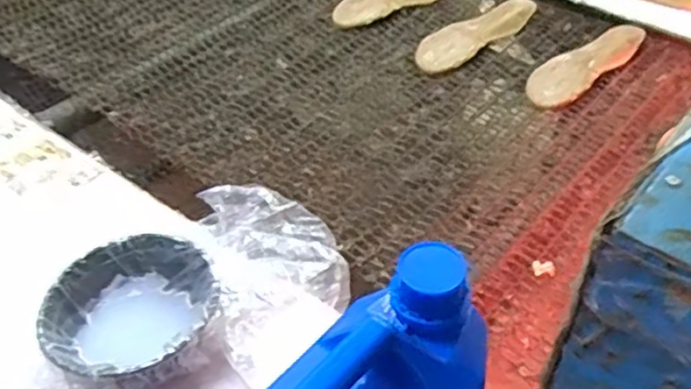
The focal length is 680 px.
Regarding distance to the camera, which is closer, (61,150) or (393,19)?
(61,150)

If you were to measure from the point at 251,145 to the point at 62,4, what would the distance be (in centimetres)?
55.6

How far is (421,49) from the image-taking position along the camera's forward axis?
1.121 metres

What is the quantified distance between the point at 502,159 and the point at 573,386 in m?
0.554

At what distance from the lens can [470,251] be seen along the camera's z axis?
0.807 m

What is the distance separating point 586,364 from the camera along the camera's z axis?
372 millimetres

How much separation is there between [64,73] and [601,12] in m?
0.889

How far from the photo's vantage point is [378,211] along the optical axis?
0.859m

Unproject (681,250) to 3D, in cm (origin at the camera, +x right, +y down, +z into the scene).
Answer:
(15.5, 2.6, 30.0)

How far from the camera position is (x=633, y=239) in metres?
0.308

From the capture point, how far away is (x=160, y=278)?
735 mm

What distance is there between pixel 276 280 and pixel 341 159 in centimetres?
30.5

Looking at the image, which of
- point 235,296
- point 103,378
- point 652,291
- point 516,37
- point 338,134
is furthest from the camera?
point 516,37

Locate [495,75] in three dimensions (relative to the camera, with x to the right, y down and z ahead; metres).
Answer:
(0.241, -0.188, 1.081)

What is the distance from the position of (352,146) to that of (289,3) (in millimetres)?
403

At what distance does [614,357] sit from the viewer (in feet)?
1.158

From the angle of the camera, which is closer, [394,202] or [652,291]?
[652,291]

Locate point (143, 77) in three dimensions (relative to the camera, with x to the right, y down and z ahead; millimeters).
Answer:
(-310, -179, 1093)

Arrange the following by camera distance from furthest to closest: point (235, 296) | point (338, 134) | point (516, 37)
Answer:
point (516, 37)
point (338, 134)
point (235, 296)

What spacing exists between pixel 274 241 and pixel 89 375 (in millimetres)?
218

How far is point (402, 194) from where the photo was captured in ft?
2.918

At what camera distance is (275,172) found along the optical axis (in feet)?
3.098

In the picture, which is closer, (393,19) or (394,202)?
(394,202)
